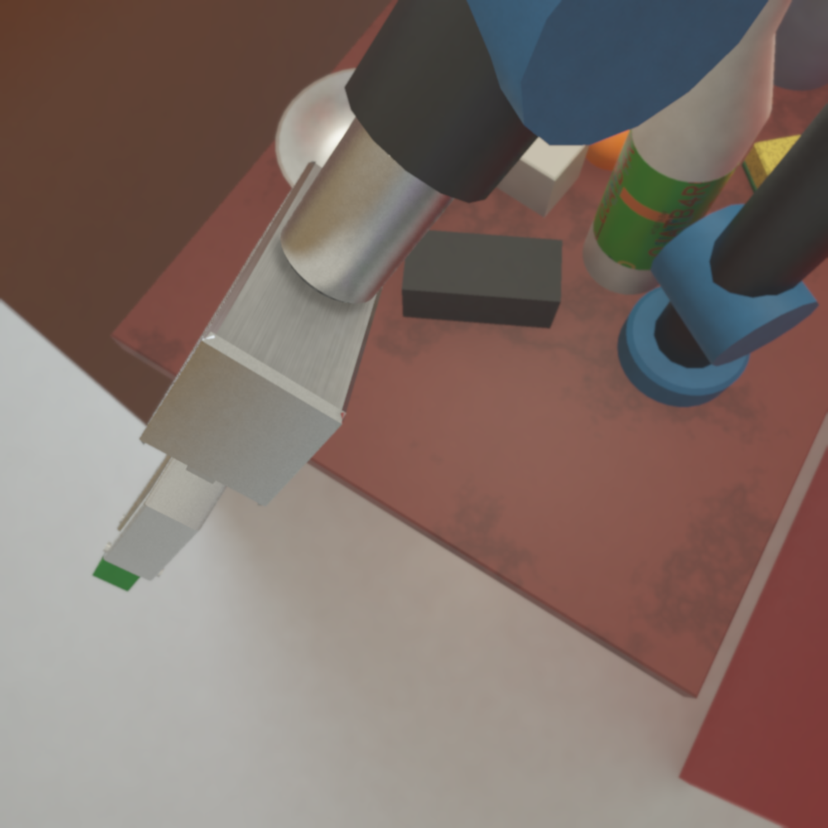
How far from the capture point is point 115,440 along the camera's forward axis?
4.485 ft

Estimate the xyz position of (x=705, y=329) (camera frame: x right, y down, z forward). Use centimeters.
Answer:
(19.1, -5.6, 46.2)

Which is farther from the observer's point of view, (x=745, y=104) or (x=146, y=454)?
(x=146, y=454)

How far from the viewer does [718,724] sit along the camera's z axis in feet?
3.74

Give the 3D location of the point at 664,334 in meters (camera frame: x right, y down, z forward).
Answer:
(0.189, -0.060, 0.531)

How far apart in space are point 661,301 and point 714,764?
0.85m

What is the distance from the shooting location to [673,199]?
0.48 metres

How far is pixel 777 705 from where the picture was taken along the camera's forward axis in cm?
99.8

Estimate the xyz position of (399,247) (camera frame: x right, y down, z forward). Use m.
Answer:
(-0.005, -0.056, 0.237)

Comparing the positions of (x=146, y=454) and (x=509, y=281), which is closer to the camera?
(x=509, y=281)

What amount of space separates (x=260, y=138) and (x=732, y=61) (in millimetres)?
747

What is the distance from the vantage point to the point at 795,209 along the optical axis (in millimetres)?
375

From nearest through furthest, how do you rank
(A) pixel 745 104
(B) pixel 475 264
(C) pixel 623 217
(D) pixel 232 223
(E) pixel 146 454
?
(A) pixel 745 104, (C) pixel 623 217, (B) pixel 475 264, (D) pixel 232 223, (E) pixel 146 454

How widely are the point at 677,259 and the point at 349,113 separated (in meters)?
0.34

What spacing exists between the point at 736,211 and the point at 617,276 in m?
0.13

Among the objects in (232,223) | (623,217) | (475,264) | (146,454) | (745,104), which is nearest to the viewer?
(745,104)

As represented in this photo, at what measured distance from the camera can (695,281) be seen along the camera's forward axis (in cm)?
45.9

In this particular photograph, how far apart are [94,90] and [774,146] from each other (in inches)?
25.38

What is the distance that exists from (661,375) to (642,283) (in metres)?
0.09

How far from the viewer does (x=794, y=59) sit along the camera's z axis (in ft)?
2.09

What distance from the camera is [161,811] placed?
3.797 ft

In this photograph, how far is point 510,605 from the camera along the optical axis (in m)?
1.26

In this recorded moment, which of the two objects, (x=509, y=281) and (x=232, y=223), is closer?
(x=509, y=281)
